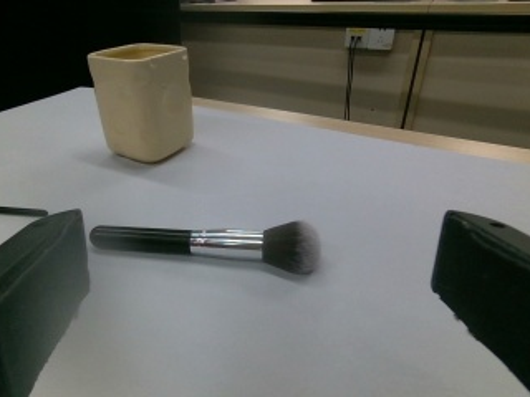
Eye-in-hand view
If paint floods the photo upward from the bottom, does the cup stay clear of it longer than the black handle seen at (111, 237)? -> Yes
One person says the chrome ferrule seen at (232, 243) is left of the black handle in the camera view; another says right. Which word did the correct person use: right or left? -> Right
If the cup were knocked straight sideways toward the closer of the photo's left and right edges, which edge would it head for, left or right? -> Left
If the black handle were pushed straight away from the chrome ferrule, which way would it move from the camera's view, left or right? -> Left
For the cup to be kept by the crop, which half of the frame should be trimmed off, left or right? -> Right
